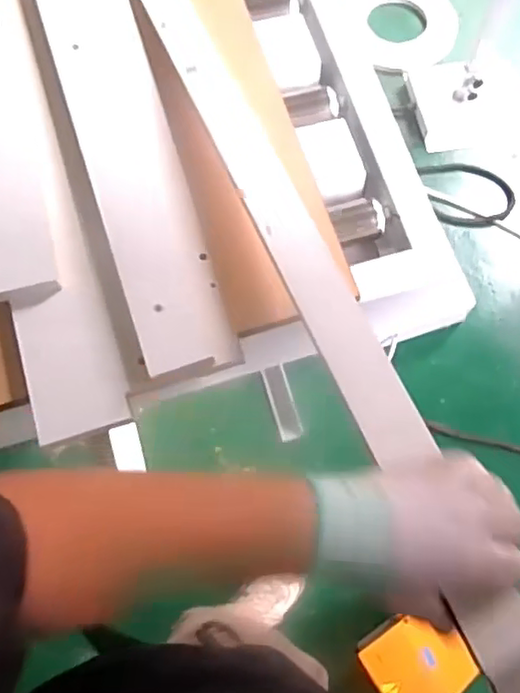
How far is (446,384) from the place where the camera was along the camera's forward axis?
157.1 cm

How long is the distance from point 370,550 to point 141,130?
1.621ft

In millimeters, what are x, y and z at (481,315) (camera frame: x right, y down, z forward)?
(591, -83, 1606)

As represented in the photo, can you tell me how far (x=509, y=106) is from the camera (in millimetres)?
1711

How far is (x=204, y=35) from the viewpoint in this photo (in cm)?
69.7

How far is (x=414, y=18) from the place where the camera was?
1.908m

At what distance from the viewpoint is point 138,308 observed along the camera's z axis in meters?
0.591

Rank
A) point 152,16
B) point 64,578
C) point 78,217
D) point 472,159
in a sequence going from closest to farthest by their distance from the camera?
1. point 64,578
2. point 78,217
3. point 152,16
4. point 472,159

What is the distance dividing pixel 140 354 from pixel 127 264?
0.091 meters

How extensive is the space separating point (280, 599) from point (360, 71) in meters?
1.472

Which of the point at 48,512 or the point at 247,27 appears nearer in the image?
the point at 48,512

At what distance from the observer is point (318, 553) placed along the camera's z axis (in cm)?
38.8

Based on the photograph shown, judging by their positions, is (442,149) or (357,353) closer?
(357,353)

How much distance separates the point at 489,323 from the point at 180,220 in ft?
3.884

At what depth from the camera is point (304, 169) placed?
2.128 ft

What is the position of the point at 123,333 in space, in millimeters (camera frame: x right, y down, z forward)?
(-122, -13, 596)

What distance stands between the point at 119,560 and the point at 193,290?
29.6 cm

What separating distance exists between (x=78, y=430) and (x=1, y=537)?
272mm

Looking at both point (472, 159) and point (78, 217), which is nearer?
point (78, 217)

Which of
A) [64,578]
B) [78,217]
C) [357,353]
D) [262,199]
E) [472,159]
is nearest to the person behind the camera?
[64,578]

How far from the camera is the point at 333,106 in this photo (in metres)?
0.744

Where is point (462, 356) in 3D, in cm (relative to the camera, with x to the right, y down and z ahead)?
(53.0, 2.6, 158.4)

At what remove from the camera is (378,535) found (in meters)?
0.397
